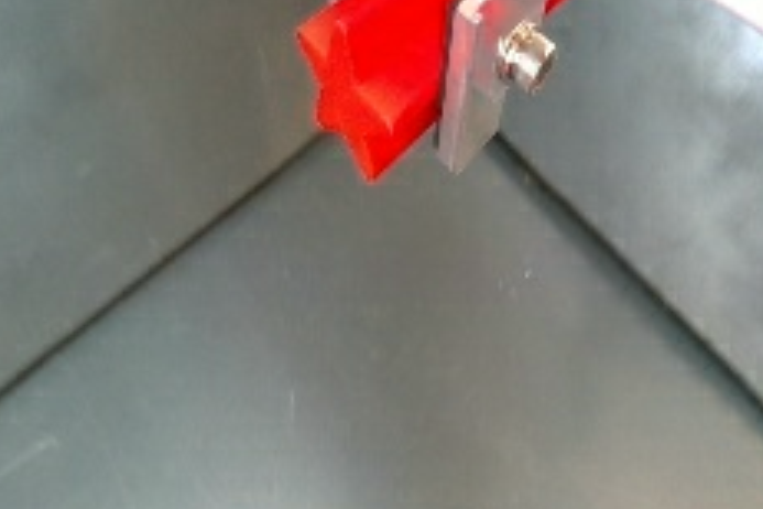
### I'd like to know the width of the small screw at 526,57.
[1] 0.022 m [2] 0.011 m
[2]

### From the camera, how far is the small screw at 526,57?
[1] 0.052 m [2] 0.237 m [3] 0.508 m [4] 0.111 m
[4]

